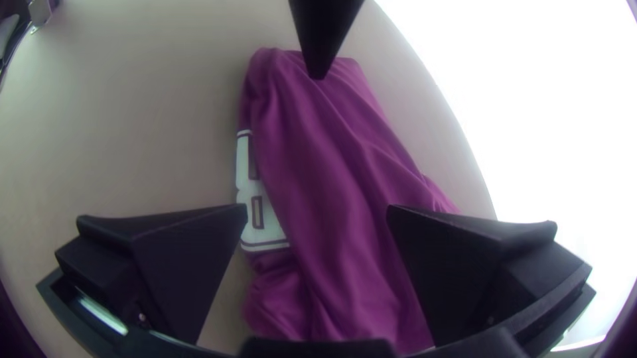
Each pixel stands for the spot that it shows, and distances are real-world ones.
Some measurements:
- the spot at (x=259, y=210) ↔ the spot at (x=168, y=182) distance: 2.9 inches
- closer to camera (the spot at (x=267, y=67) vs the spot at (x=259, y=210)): The spot at (x=259, y=210)
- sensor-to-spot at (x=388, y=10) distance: 15.5 inches
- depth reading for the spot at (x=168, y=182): 5.6 inches
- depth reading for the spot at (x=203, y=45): 7.8 inches
